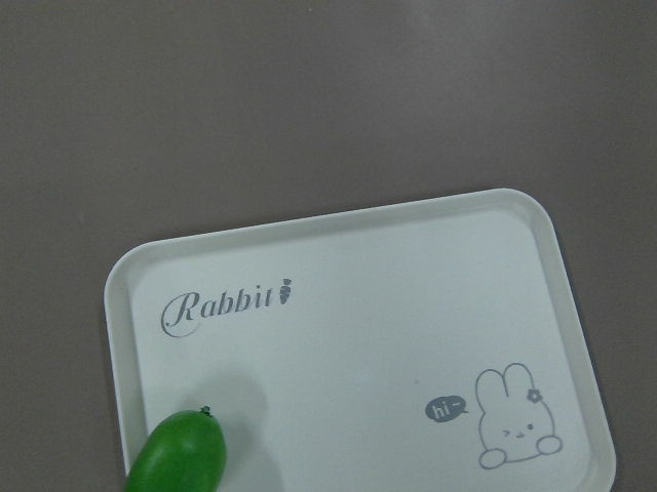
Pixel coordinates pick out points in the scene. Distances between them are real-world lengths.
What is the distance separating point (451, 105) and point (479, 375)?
0.199 m

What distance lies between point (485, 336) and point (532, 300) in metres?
0.044

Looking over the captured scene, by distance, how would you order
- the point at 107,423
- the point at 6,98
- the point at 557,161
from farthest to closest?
1. the point at 557,161
2. the point at 6,98
3. the point at 107,423

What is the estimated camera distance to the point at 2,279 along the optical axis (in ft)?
0.998

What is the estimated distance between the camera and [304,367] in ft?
1.027

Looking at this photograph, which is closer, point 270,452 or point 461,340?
point 270,452

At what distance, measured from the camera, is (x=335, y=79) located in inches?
13.99

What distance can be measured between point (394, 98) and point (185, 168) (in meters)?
0.161

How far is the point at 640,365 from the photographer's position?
34.1 centimetres

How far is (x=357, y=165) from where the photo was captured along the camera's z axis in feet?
1.131

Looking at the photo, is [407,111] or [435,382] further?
[407,111]

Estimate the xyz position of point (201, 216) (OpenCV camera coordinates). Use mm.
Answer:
(-87, -22, 326)

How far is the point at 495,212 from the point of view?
34.8cm

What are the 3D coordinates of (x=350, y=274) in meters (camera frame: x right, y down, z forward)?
(0.015, 0.017, 0.328)

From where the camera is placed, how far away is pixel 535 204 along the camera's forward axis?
34.6 cm

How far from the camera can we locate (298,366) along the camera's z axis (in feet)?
1.026

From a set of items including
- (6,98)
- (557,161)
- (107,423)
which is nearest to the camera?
(107,423)

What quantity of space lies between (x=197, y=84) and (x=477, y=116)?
20.9cm

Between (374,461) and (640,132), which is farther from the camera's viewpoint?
(640,132)

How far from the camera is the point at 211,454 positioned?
0.263 meters

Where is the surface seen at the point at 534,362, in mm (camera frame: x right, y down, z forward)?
(142, 79, 331)

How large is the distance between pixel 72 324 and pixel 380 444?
212 mm

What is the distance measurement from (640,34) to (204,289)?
0.406 metres
